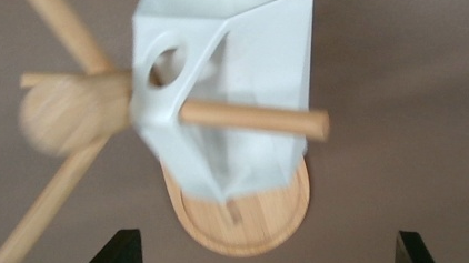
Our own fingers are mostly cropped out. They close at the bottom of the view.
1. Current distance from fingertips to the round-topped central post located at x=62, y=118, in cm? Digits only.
8.9
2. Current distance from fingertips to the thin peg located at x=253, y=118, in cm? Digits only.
5.5
